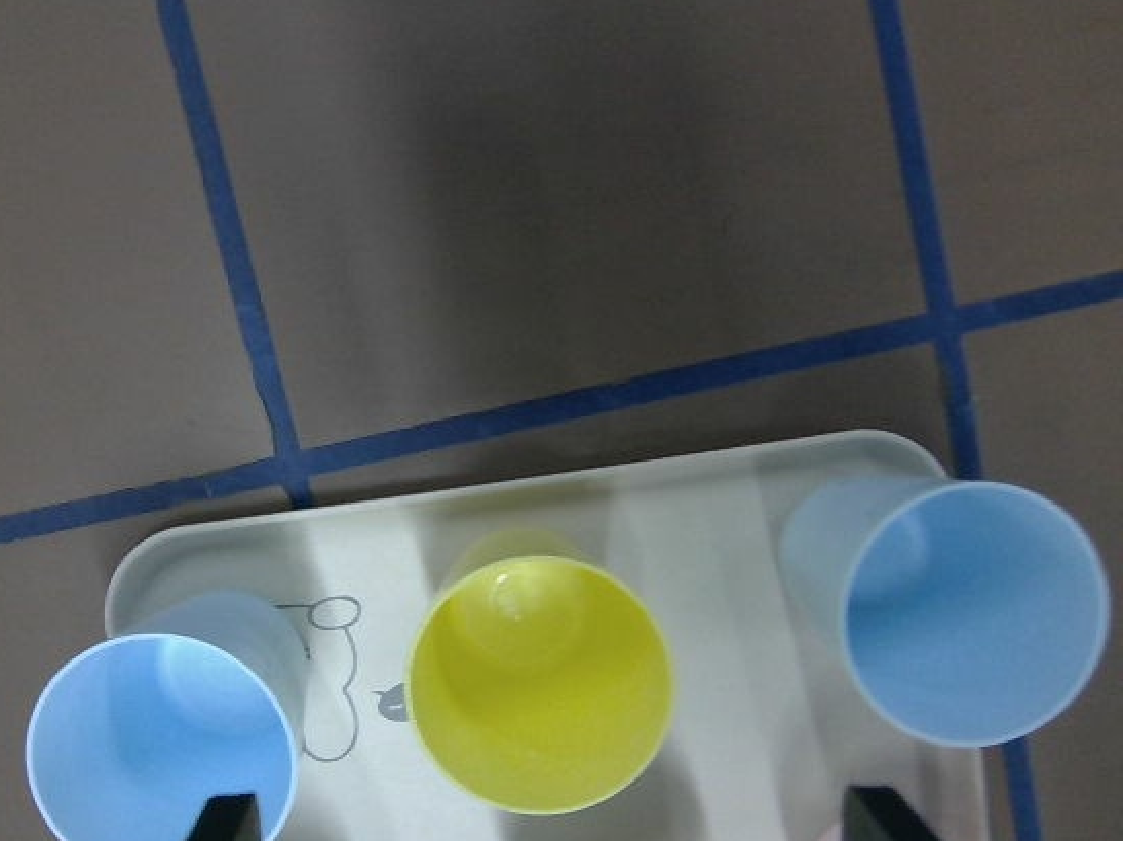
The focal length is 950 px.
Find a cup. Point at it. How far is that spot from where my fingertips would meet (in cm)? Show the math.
Where the fingertips would meet: at (545, 810), depth: about 16.0 cm
Cup: at (955, 593), depth: about 31.2 cm
Forward = object depth - fingertip depth = 31.2 - 16.0 = 15.2 cm
Right of the fingertips: about 14.6 cm
Down from the fingertips: about -1.7 cm
Straight-line distance = sqrt(forward^2 + right^2 + down^2) = sqrt(15.2^2 + 14.6^2 + (-1.7)^2) = 21.1 cm
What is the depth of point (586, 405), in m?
0.339
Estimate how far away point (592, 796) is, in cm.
27.0
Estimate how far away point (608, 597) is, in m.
0.300
